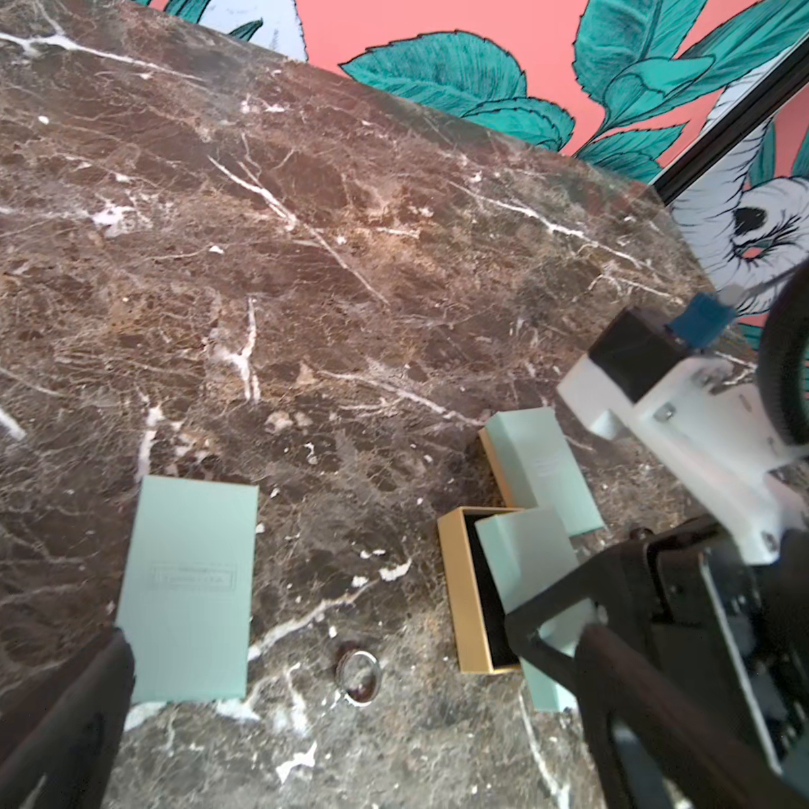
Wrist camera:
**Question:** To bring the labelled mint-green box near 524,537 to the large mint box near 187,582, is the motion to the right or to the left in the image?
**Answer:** left

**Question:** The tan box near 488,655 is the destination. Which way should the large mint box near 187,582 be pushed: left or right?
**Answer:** right

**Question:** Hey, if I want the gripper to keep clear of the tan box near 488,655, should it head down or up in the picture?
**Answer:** up

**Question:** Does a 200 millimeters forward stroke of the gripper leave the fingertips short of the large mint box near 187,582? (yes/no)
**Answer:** no

